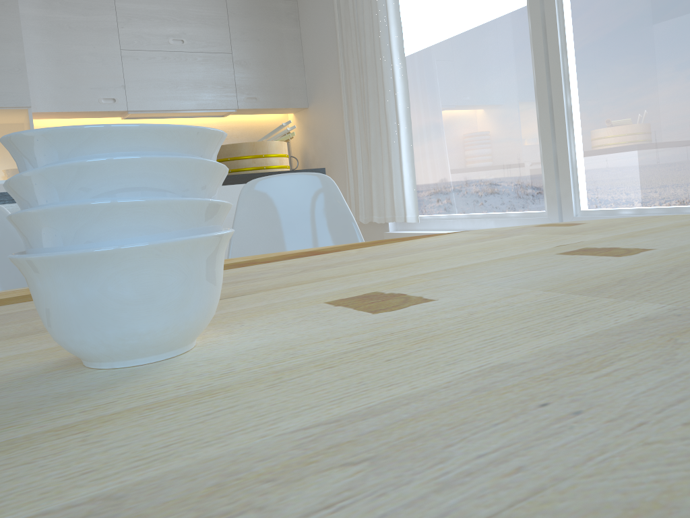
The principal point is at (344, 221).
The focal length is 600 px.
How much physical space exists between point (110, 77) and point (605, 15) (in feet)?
10.1

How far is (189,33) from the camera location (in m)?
4.32

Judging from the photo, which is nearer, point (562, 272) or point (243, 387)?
point (243, 387)

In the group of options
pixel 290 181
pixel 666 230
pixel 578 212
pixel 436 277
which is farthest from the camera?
pixel 578 212

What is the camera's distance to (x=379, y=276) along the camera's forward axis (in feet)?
2.29

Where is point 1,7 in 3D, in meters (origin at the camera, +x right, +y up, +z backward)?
(-2.04, 1.27, -3.54)

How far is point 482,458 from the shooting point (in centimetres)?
21

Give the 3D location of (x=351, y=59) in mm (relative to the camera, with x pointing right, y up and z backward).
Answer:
(44, 1103, -4056)

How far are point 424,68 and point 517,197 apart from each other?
1.05m

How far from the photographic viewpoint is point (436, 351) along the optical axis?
36cm

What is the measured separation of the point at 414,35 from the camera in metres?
3.72

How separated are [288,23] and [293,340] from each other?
15.2 feet

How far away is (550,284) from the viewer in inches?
21.0

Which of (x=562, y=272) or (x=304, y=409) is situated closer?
(x=304, y=409)

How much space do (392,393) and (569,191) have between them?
9.00 ft

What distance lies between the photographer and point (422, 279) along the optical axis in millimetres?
639

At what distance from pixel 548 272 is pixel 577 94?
7.92ft

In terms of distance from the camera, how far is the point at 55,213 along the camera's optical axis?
360 mm

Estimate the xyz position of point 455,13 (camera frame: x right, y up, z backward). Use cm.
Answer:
(63, 118, -338)

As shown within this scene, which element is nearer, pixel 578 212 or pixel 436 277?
pixel 436 277

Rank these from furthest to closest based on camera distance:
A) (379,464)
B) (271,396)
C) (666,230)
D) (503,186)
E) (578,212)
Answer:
1. (503,186)
2. (578,212)
3. (666,230)
4. (271,396)
5. (379,464)

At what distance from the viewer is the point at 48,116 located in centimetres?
399

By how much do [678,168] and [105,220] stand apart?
253 cm
